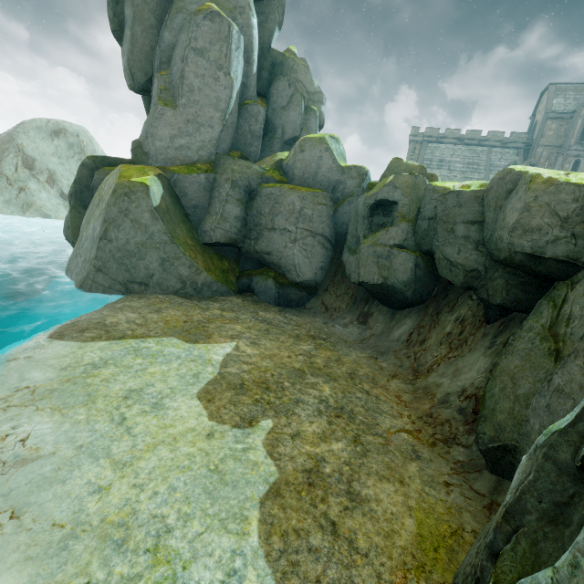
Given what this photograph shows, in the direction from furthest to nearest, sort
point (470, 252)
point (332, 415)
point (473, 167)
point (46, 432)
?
point (473, 167), point (470, 252), point (332, 415), point (46, 432)

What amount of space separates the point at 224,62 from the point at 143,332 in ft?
48.4

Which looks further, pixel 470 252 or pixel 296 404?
pixel 470 252

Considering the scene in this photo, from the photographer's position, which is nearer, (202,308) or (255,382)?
(255,382)

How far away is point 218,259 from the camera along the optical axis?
52.4 feet

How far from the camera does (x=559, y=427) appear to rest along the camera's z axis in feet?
7.59

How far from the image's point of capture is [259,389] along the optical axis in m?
7.42

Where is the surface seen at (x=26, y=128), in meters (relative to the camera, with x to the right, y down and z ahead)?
(-35.46, -21.91, 39.06)

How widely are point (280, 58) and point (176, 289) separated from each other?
18.1 m

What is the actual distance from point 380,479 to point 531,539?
3.42 metres

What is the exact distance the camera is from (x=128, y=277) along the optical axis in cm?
1301

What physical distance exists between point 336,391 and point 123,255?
35.2ft

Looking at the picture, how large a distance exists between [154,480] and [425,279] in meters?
9.80

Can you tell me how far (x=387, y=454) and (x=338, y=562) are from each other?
2486 mm

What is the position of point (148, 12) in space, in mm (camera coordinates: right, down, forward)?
(-7852, -15280, 15953)

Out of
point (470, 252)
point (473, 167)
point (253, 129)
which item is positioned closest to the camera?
point (470, 252)

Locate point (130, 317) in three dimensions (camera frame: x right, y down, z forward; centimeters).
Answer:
(-576, 89, 1038)

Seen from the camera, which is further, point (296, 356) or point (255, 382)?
point (296, 356)

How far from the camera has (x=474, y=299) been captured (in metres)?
9.17

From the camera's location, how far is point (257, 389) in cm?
741

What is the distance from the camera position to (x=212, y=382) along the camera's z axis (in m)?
7.34

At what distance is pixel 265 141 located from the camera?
20422mm

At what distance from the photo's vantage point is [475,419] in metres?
6.67
